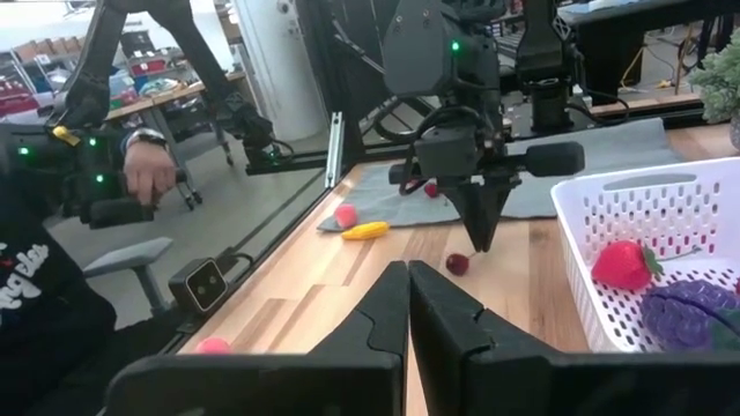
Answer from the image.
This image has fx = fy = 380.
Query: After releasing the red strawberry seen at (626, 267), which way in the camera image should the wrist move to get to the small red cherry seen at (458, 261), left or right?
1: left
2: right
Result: 1
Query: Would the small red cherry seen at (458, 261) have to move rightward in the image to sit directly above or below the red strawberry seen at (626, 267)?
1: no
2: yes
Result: 2
